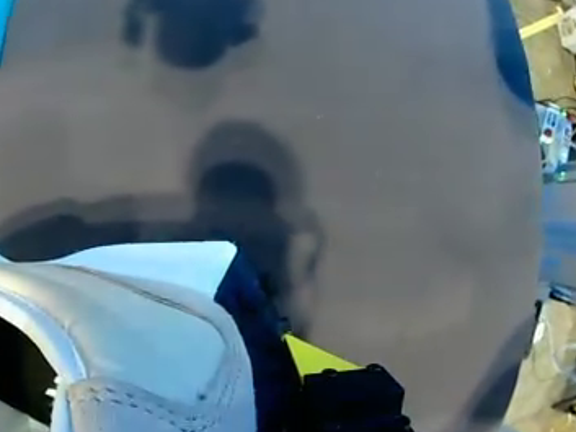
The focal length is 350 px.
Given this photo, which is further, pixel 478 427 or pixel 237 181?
pixel 478 427

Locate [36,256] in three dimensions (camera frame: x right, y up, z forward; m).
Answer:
(-0.238, -0.042, 0.265)

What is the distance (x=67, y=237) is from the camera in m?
0.271

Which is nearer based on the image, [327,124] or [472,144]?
[327,124]

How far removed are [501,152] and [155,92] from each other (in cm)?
37.6

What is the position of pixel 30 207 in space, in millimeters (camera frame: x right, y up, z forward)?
(-244, 6, 262)

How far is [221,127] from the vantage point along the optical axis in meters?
0.290

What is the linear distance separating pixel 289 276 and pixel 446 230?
0.554 feet

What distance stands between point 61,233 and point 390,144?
32.3 cm

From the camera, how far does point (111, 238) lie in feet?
0.912

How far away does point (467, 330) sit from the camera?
0.343 meters

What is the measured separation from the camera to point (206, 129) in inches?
11.35

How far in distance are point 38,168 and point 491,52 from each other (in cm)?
52.2

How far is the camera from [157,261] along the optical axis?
0.360 feet

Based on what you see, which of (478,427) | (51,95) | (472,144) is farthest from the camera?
(478,427)

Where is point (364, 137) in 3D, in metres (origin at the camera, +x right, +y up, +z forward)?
(0.073, 0.072, 0.312)

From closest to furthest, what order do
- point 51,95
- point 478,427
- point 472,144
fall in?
1. point 51,95
2. point 472,144
3. point 478,427

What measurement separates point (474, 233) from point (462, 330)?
0.108 metres

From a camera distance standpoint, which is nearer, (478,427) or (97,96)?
(97,96)

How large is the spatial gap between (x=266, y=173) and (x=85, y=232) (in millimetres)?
173

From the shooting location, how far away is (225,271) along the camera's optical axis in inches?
4.48

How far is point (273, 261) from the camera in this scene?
303 millimetres

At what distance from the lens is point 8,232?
0.849 ft
